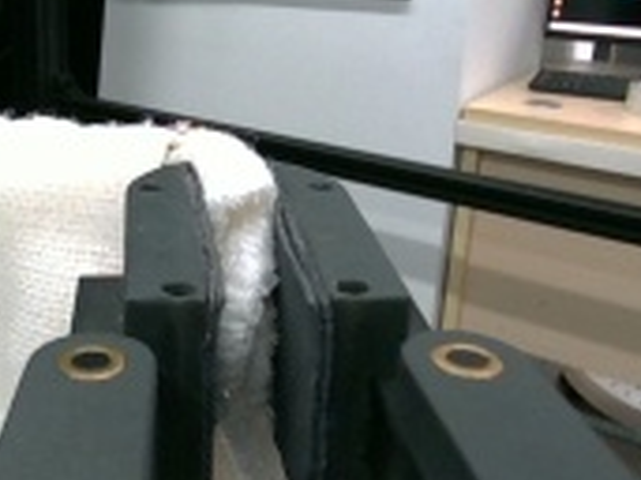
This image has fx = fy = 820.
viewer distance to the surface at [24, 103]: 4.8 feet
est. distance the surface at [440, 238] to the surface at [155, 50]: 2.3 feet
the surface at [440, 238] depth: 4.9 feet
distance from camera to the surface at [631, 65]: 5.7 feet
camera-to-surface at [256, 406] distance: 0.3 feet
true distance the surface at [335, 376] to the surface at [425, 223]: 4.7 feet
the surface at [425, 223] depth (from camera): 4.9 feet
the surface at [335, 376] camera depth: 0.3 feet
